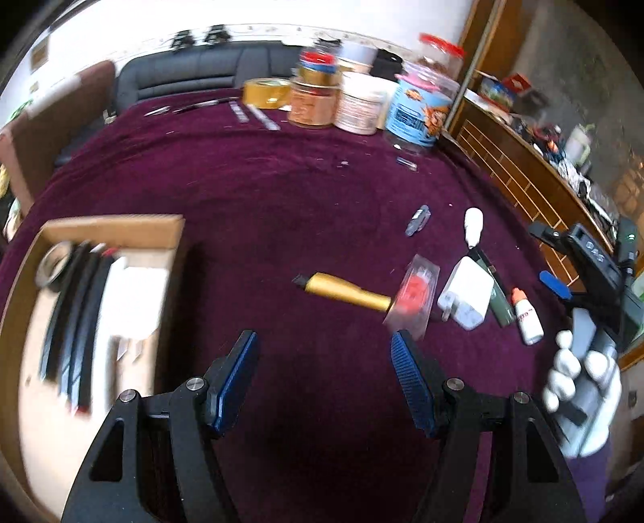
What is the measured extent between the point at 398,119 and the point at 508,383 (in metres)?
0.41

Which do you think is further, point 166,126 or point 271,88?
point 271,88

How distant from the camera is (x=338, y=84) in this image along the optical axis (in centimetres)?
32.0

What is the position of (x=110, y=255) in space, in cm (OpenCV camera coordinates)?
(-18.8, -1.5, 15.8)

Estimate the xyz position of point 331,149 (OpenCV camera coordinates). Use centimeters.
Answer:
(1.2, -18.2, 33.4)

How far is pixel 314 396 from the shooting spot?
0.497 feet

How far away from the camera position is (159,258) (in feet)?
0.59

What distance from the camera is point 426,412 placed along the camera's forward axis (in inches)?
2.60

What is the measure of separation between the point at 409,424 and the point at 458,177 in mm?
391

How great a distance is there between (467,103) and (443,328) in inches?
54.39

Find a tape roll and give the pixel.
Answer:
(54,264)

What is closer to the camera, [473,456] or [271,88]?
[473,456]

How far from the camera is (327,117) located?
0.36m

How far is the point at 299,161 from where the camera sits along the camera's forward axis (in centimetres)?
30.0

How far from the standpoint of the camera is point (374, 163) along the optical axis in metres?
0.33

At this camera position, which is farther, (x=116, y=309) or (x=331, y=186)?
(x=331, y=186)

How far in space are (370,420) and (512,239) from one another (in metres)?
0.35

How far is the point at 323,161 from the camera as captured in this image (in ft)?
1.02
